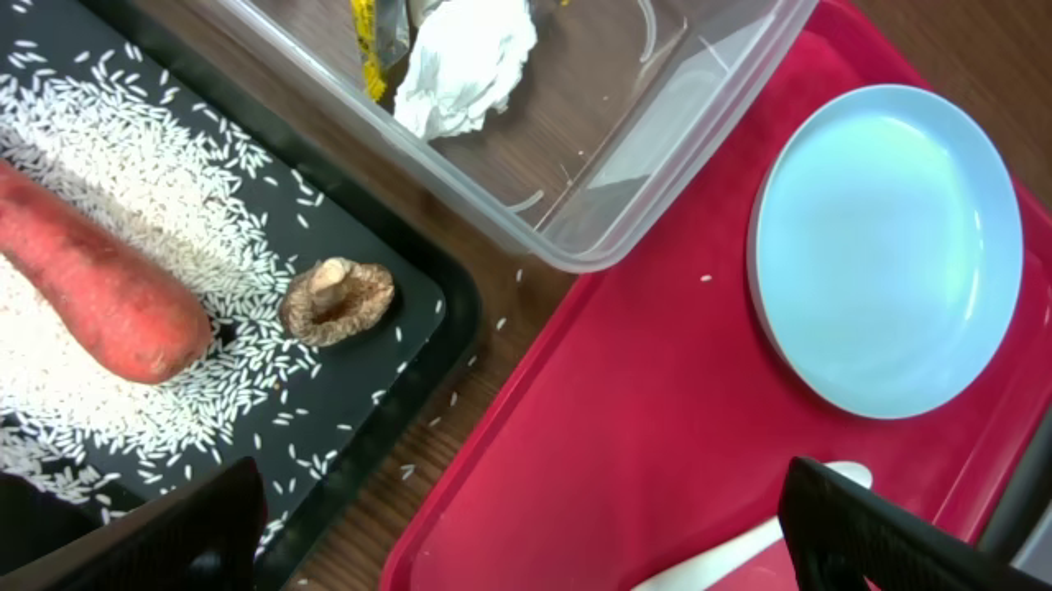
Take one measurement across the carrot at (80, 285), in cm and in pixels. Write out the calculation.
Real size: about 3.2 cm
Endpoints: (60, 315), (114, 239)
Size in the image = sqrt((114 - 60)^2 + (315 - 239)^2) = 93 px
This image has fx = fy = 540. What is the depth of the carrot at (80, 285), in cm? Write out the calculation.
Depth = focal length * real size / size in the image = 540 * 3.2 / 93 = 18.6 cm
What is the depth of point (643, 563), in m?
0.28
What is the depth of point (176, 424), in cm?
22.5
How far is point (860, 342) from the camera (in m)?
0.31
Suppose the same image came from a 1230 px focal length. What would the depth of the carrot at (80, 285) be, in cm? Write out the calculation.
Depth = focal length * real size / size in the image = 1230 * 3.2 / 93 = 42.3 cm
